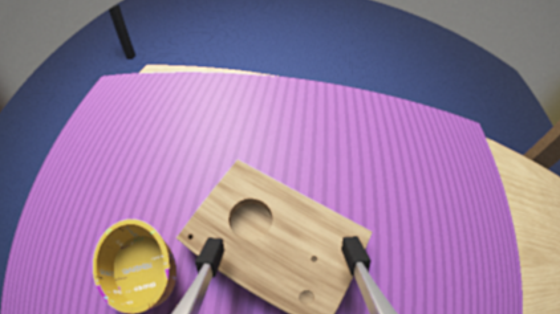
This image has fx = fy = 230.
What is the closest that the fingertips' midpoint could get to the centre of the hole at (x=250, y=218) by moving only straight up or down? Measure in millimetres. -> 31
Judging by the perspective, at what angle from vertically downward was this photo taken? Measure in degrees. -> 34
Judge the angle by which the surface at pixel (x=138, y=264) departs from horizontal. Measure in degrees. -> 0
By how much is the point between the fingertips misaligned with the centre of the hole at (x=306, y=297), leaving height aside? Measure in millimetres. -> 35
